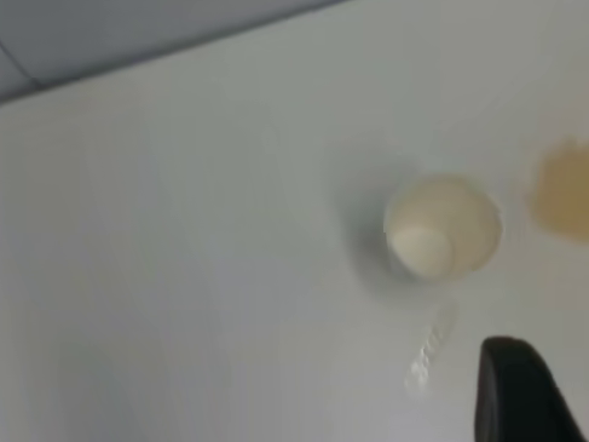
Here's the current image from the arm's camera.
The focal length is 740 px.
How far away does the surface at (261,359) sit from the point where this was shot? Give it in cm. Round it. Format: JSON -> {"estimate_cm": 64}
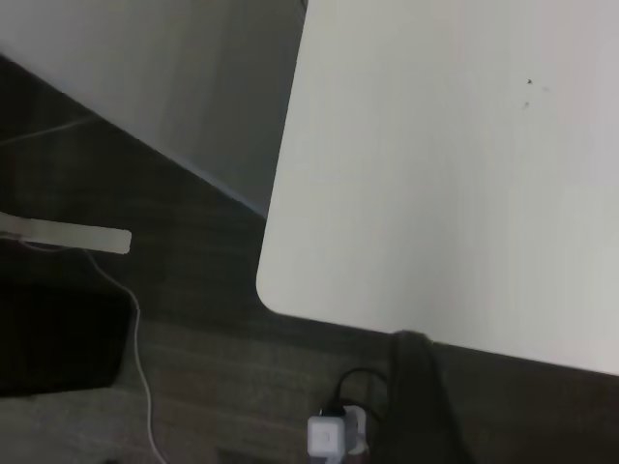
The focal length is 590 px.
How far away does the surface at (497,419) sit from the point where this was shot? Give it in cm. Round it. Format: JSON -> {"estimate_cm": 134}
